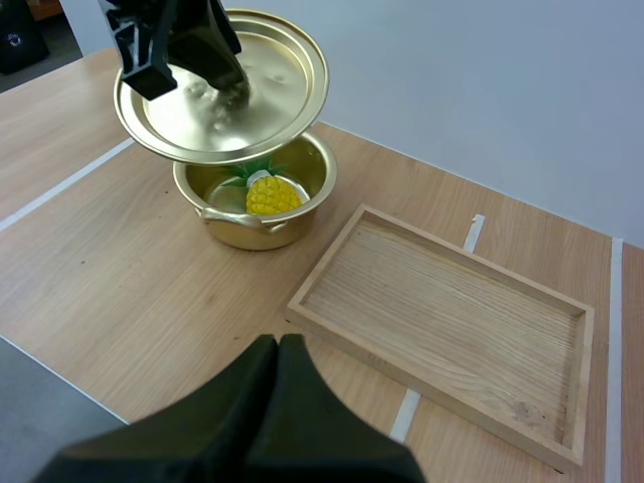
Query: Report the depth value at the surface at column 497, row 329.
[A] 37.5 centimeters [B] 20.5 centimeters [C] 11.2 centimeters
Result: A
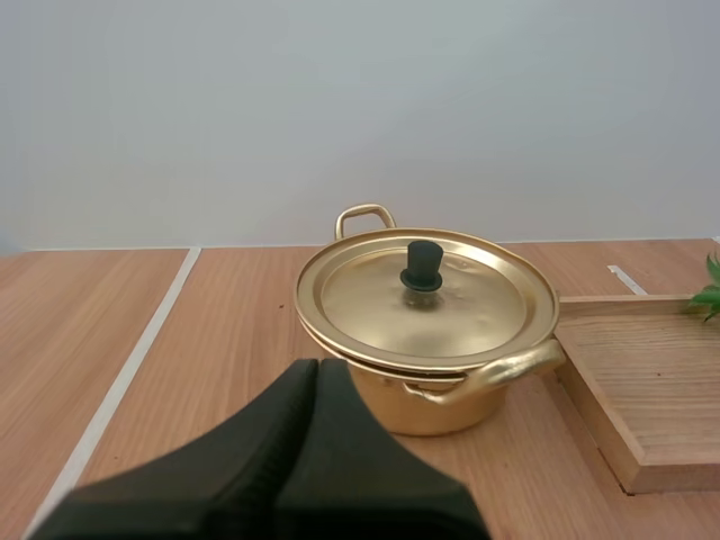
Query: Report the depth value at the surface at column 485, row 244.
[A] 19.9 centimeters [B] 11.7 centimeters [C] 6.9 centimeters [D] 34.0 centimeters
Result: D
